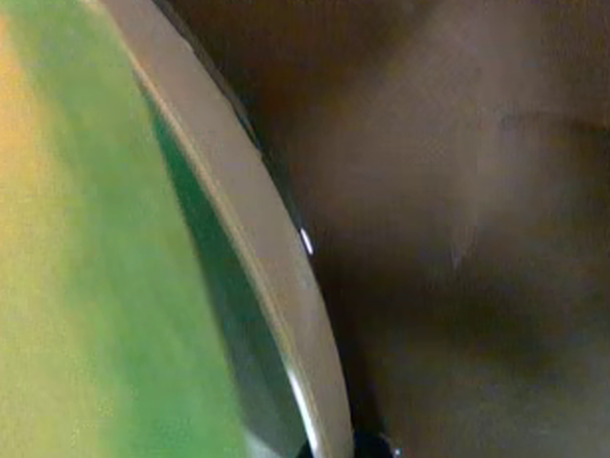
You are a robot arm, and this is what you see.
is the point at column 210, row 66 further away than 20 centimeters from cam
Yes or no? no
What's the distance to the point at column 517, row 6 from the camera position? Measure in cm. 6.6 centimeters, roughly.
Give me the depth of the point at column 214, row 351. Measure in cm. Somewhere near 10.7 centimeters.
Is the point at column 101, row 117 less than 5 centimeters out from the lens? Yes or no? no
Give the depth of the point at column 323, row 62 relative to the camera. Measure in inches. About 3.1 inches.
